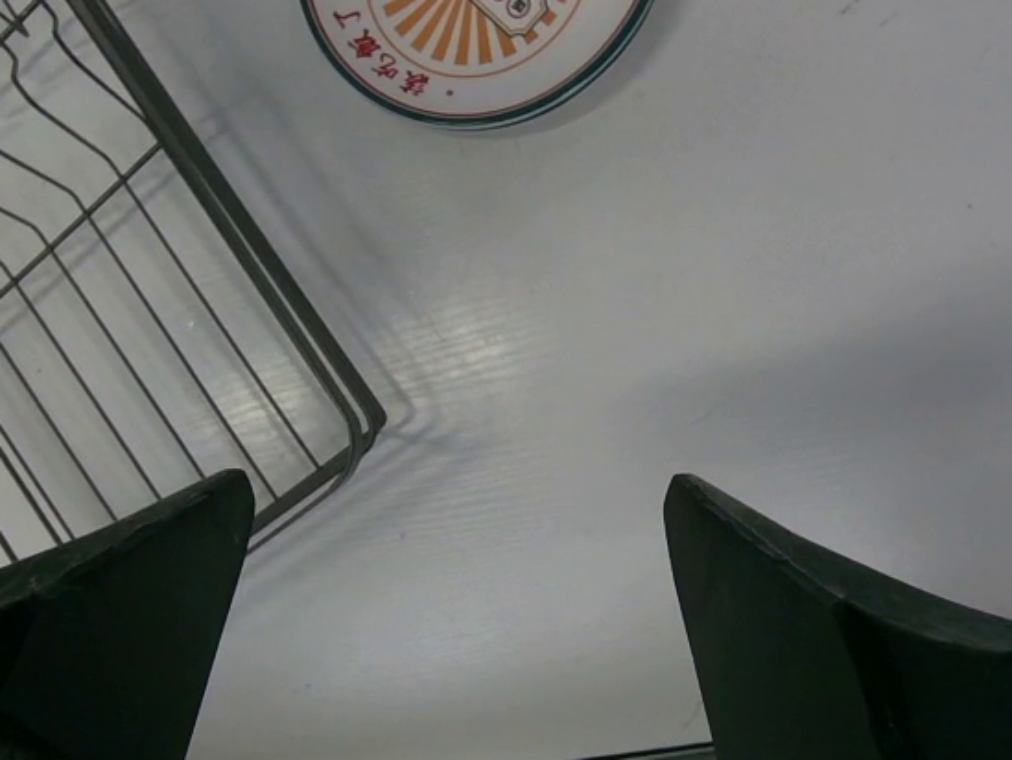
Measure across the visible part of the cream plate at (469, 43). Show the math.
Physical size ≈ 14.8 cm
Opposite edges: (319, 43), (625, 43)
Size in the image = 625 − 319 = 306 px
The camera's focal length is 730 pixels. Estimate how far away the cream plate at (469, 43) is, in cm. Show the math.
Distance = focal length × physical size ÷ size in the image = 730 × 14.8 ÷ 306 = 35.3 cm
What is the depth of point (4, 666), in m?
0.074
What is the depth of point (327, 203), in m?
0.384
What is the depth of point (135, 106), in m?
0.403
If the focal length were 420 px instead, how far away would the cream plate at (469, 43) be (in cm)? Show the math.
Distance = focal length × physical size ÷ size in the image = 420 × 14.8 ÷ 306 = 20.3 cm
